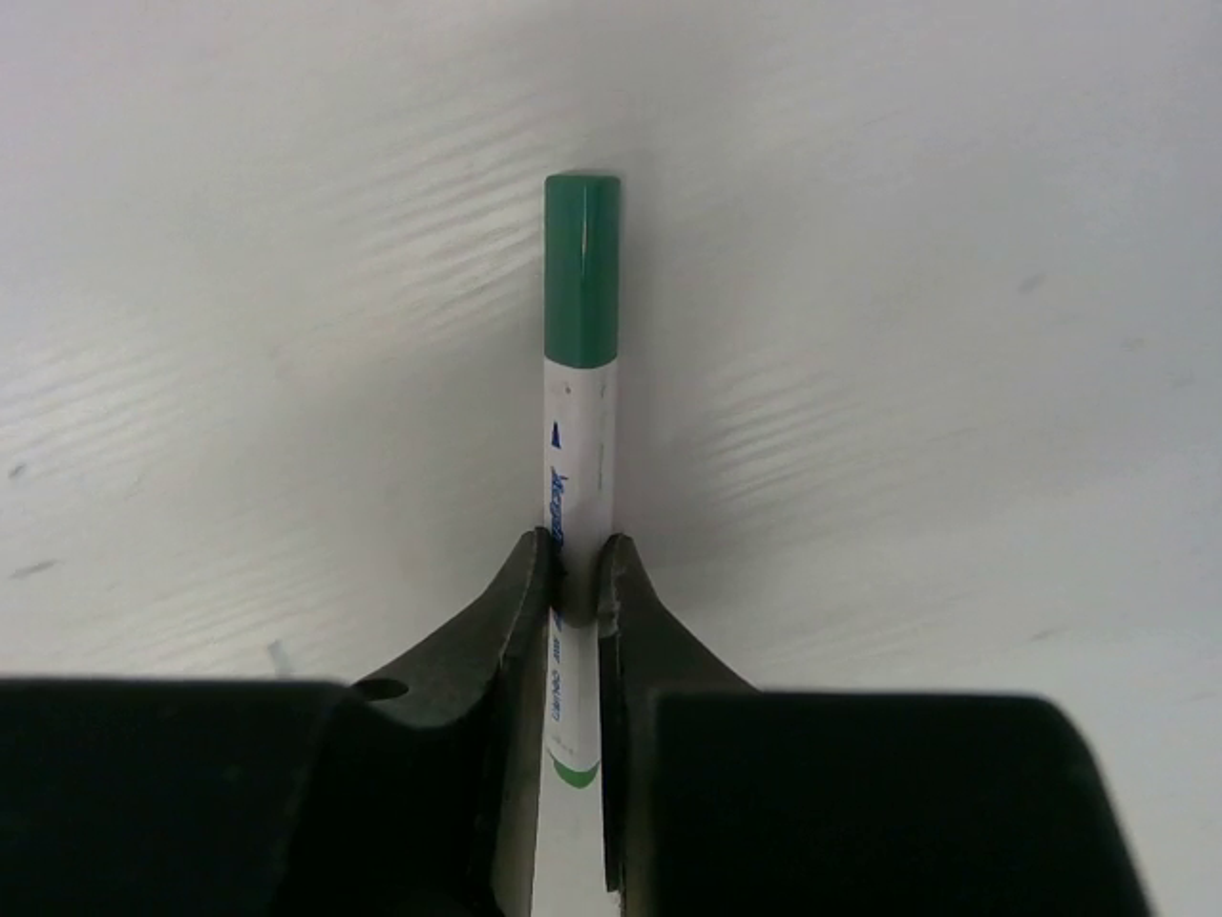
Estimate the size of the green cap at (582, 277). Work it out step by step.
True size ~ 3.0 cm
Endpoints: (582, 174), (582, 367)
Size in pixels = 367 - 174 = 193 px
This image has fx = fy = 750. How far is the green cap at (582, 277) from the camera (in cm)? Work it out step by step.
Depth = focal length * true size / size in pixels = 750 * 3.0 / 193 = 11.7 cm
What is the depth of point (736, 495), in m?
0.15
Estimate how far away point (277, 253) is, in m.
0.13
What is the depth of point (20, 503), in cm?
15.3
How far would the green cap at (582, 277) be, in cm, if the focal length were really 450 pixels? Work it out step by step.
Depth = focal length * true size / size in pixels = 450 * 3.0 / 193 = 7.0 cm
